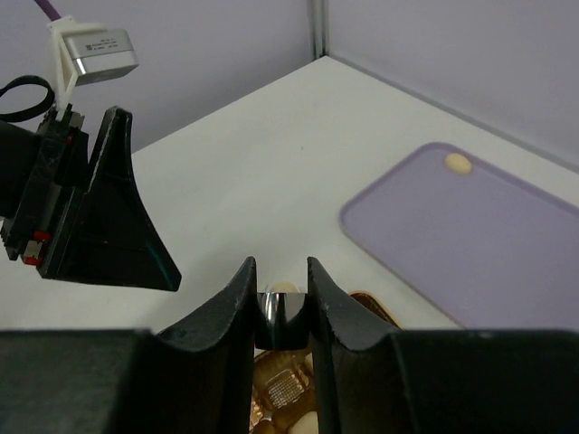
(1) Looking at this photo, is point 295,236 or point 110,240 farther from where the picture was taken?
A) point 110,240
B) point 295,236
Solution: B
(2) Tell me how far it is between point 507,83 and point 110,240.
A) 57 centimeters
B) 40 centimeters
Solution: A
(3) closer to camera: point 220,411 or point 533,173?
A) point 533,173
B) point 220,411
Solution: B
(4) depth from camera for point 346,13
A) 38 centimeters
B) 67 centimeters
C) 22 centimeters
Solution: B
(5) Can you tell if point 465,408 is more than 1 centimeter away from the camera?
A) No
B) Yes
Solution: B
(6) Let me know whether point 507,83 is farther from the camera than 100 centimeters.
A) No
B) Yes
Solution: A
